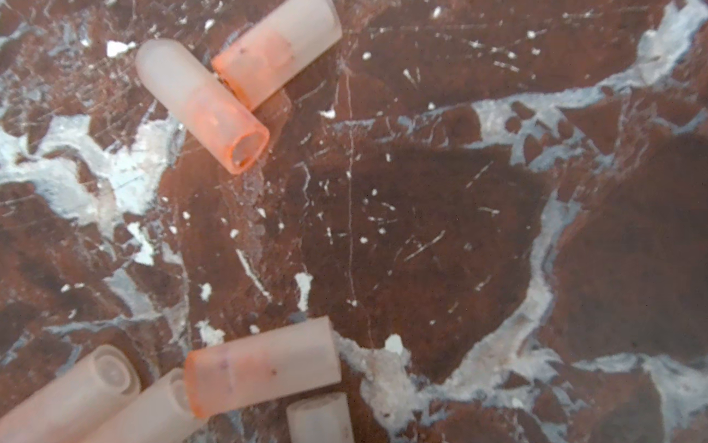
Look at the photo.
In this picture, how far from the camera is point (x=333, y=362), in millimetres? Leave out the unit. 88
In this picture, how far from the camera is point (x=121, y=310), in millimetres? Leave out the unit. 103
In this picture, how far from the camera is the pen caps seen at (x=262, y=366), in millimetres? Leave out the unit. 85
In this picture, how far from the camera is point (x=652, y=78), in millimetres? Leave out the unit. 115
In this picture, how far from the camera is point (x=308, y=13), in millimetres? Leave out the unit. 107
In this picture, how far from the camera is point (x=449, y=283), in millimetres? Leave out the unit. 103
